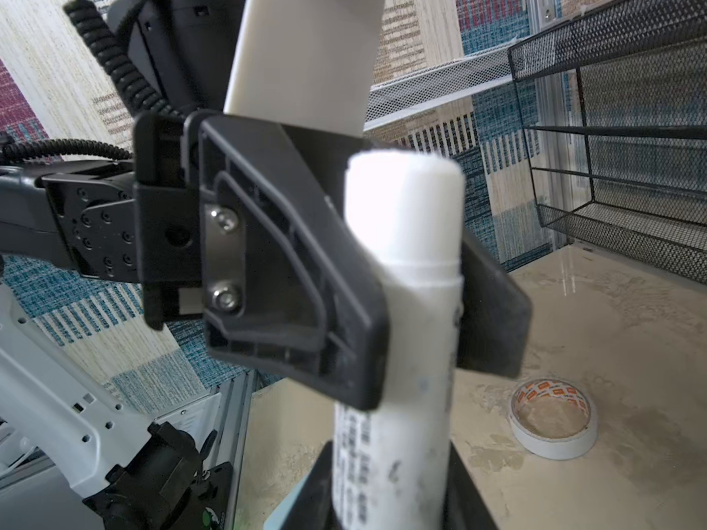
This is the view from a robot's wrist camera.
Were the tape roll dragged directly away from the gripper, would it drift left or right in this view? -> right
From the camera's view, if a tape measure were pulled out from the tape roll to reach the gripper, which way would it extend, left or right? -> left
